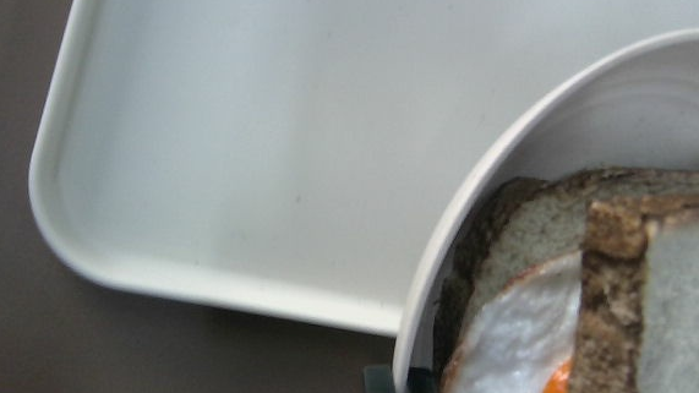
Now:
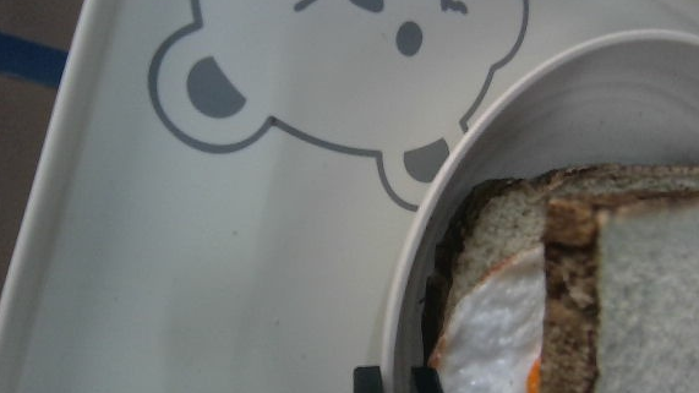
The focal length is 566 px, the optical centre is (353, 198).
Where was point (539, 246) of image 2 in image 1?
moved
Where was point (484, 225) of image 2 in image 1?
moved
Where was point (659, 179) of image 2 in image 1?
moved
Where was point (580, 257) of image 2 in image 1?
moved
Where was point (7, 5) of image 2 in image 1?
out of view
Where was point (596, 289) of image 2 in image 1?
moved
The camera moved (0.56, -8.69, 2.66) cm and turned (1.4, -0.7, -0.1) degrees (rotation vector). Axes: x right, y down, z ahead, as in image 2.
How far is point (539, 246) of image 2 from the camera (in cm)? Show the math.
Match in image 1: it moved, so can't triangulate
Depth ≈ 15.9 cm
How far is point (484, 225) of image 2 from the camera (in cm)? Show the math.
Match in image 1: it moved, so can't triangulate
Depth ≈ 17.5 cm
